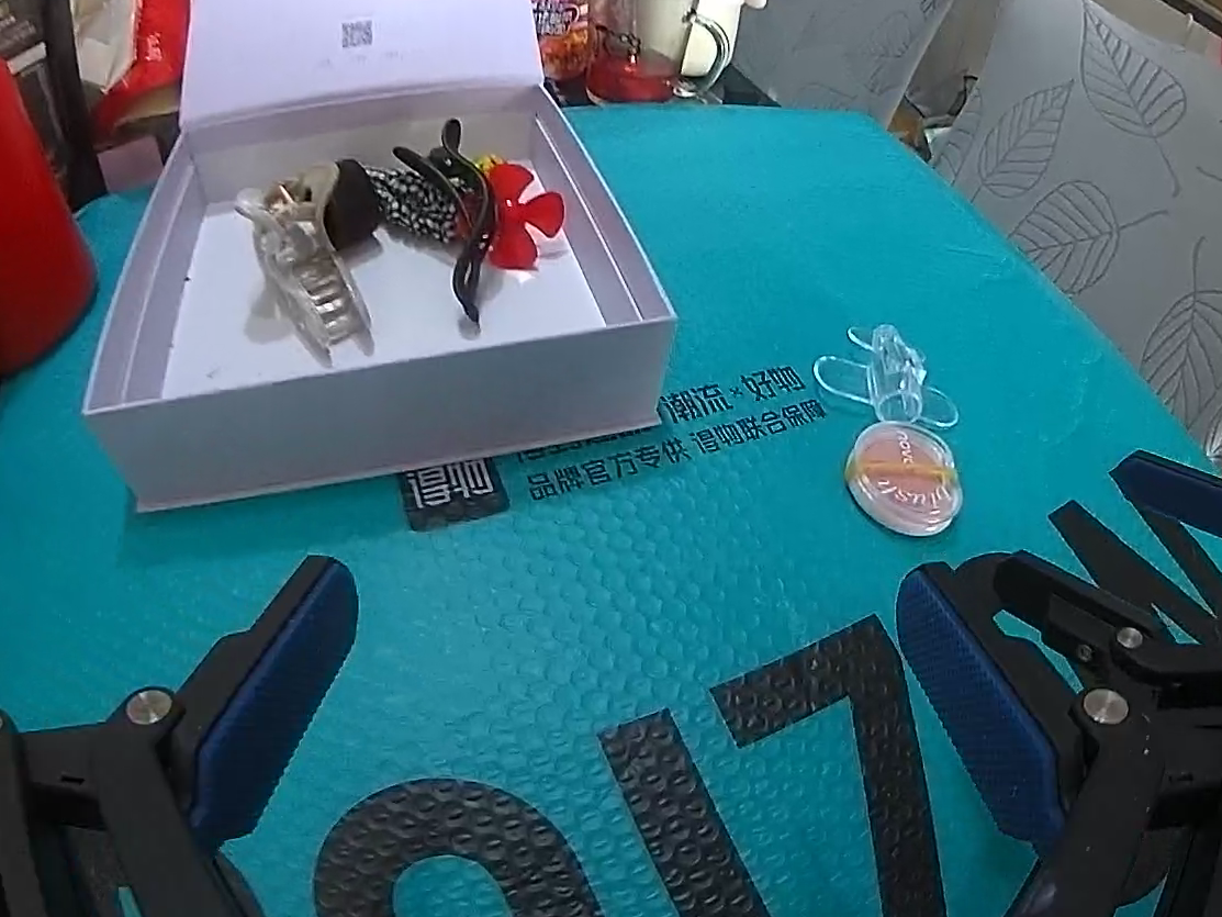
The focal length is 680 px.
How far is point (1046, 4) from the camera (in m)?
0.45
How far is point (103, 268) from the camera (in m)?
0.31
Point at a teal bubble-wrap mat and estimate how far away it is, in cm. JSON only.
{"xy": [735, 284], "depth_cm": 35.0}
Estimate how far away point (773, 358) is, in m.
0.31
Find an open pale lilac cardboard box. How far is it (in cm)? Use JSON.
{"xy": [361, 328], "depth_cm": 29.3}
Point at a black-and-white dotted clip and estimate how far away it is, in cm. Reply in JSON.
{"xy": [416, 208], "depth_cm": 33.3}
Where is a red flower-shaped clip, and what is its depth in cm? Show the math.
Pixel: (526, 224)
Edge pixels: (525, 167), (526, 269)
Size in pixels = sqrt((526 - 525)**2 + (269 - 167)**2) = 102 px
True size ~ 5.3 cm
Depth = focal length * true size / size in pixels = 680 * 5.3 / 102 = 35.3 cm
